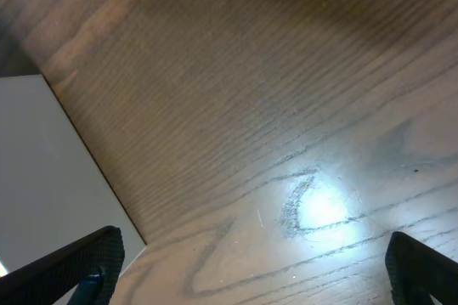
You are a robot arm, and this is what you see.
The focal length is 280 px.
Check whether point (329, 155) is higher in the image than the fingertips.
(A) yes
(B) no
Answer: (A) yes
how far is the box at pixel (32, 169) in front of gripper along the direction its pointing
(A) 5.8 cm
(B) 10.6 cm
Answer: (B) 10.6 cm
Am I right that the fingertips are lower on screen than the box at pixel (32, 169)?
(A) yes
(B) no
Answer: (A) yes
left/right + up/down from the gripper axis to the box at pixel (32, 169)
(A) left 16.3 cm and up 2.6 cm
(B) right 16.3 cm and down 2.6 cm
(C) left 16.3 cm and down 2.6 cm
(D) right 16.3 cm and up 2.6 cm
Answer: (C) left 16.3 cm and down 2.6 cm
